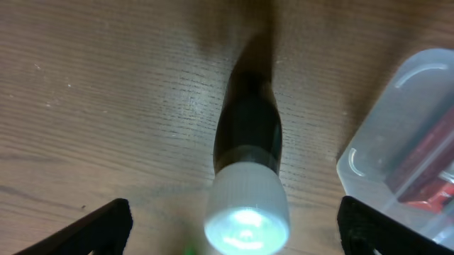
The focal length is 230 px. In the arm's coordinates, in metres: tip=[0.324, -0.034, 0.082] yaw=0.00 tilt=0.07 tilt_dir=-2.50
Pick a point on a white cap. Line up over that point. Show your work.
White cap: at (246, 218)
Where the gripper would land: (226, 209)
Error right in the image ≈ 0.007 m
Error up in the image ≈ 0.015 m (measured in the arm's xy plane; from this camera angle, the point appears below the landing spot)
Image right, in the arm's axes = (cos(yaw), sin(yaw)) = (cos(0.00), sin(0.00)) = (1.000, 0.000)
Image up, in the arm's axes = (-sin(yaw), cos(yaw)) = (0.000, 1.000)
Move = error right × image right + error up × image up = 0.007 × (1.000, 0.000) + 0.015 × (0.000, 1.000) = (0.007, 0.015) m
Goal = tip + move = (0.324, -0.034) + (0.007, 0.015) = (0.331, -0.019) m
Length of the move = √(0.007² + 0.015²) = 0.017 m
Lined up before moving (within 0.02 m)? 0.017 < 0.02, so yes
